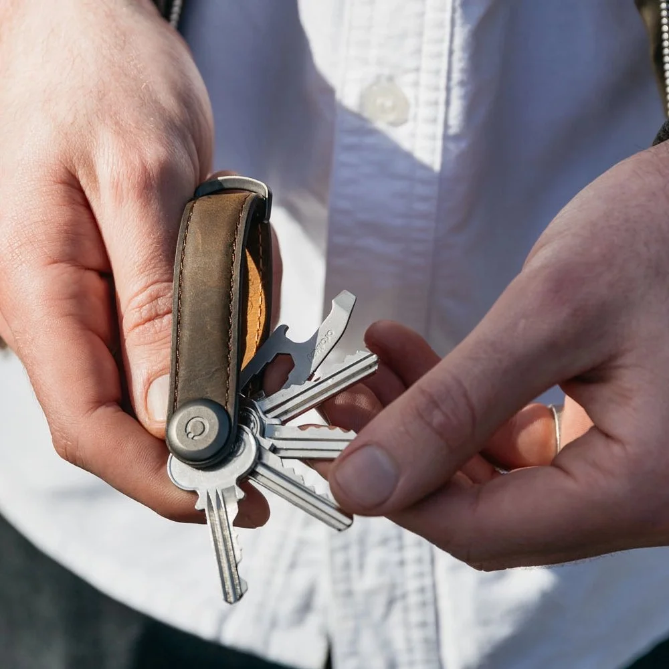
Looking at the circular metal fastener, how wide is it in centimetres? Around 1.9 centimetres, I'd say.
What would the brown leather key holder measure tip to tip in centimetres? I'd put the brown leather key holder at 8.3 centimetres.
